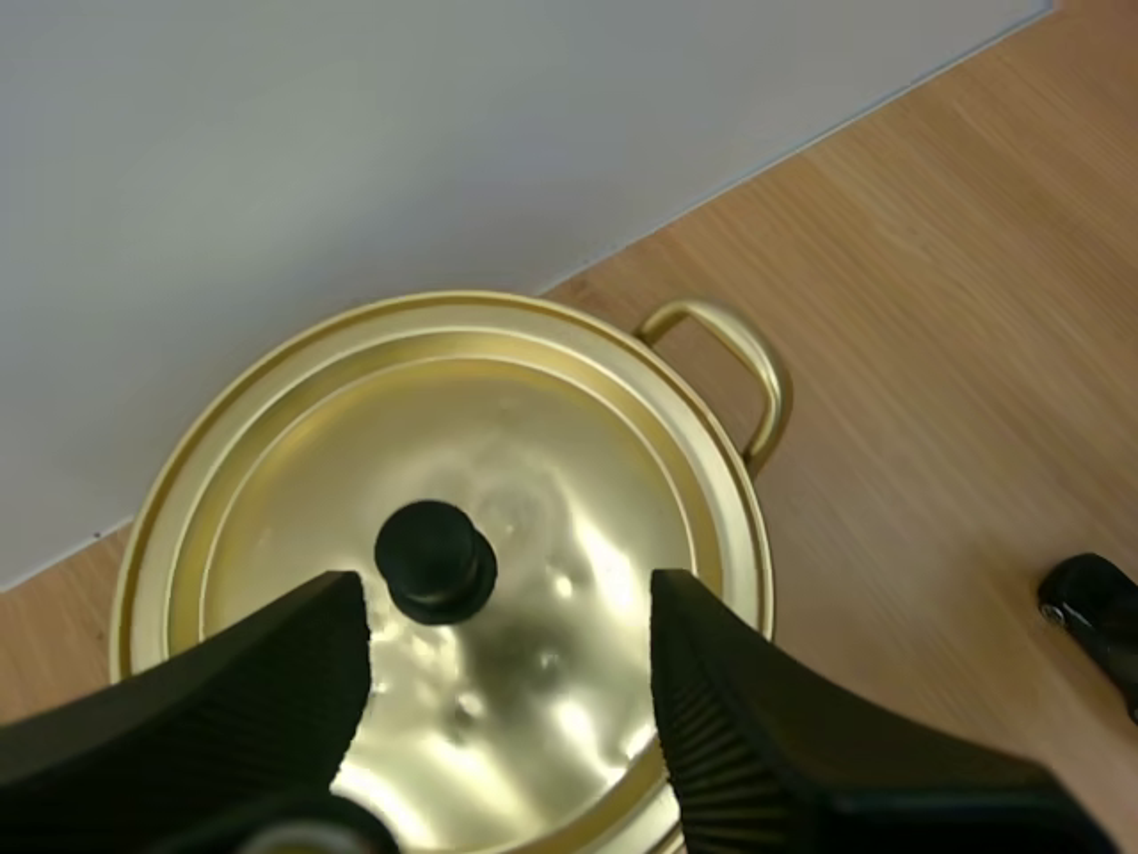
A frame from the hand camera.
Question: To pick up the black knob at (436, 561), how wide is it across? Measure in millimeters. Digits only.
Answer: 25

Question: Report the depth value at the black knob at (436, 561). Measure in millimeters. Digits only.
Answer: 158

